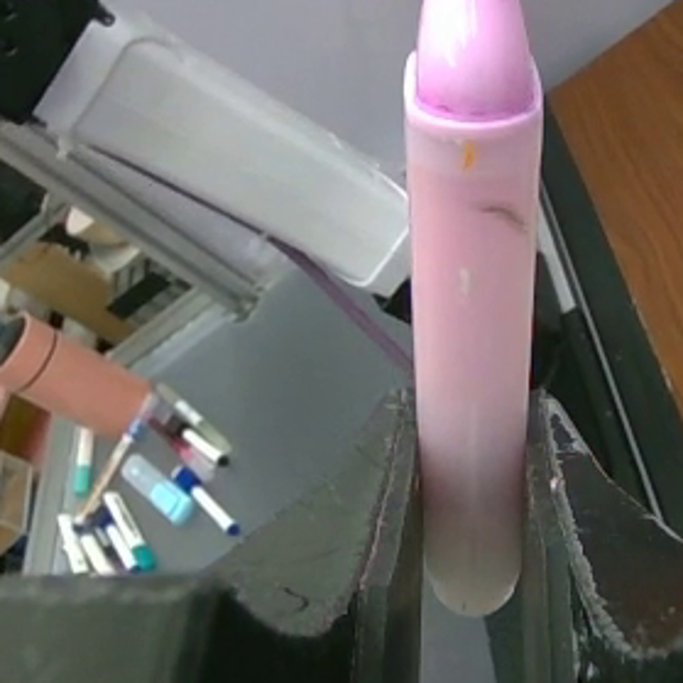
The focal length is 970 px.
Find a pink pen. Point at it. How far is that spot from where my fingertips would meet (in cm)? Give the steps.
Where the fingertips would meet: at (475, 412), depth ≈ 14.9 cm
Pink pen: at (471, 184), depth ≈ 9.9 cm
Ahead = object depth - fingertip depth = 9.9 - 14.9 = -5.0 cm
Right of the fingertips ≈ 0.0 cm
Down from the fingertips ≈ -2.9 cm
Straight-line distance = sqrt(ahead^2 + right^2 + down^2) = sqrt((-5.0)^2 + 0.0^2 + (-2.9)^2) = 5.8 cm
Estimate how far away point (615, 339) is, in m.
0.596
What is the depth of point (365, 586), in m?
0.078
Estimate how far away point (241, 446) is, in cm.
76.3
